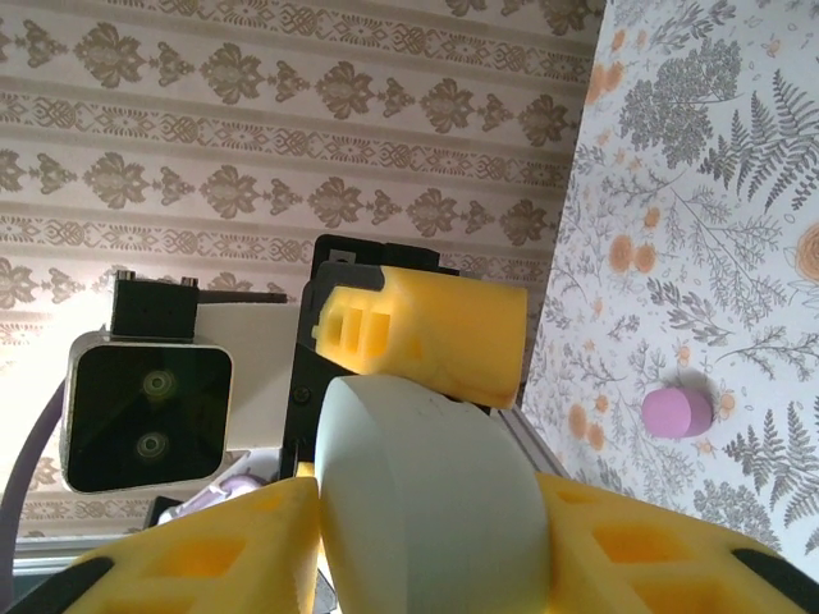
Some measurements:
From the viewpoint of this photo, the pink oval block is 404 millimeters away.
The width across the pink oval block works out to 55 millimeters.
